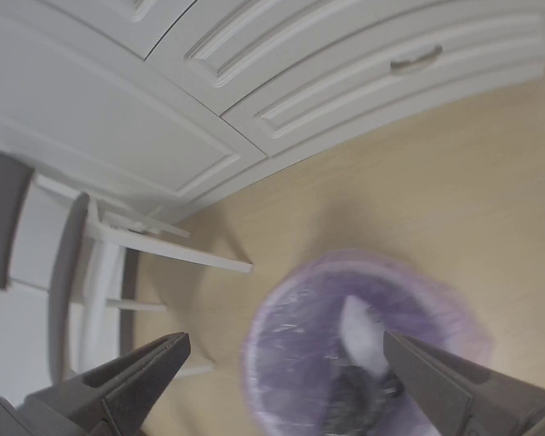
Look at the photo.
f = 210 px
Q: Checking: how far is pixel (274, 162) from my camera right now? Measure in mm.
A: about 595 mm
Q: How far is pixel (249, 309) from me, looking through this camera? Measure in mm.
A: about 542 mm
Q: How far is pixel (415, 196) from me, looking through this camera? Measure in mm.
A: about 386 mm
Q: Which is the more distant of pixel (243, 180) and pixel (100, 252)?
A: pixel (243, 180)
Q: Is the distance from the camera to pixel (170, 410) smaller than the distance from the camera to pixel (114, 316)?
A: yes
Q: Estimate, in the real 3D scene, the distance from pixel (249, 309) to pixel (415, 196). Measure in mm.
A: about 491 mm
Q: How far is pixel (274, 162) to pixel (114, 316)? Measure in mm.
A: about 1085 mm
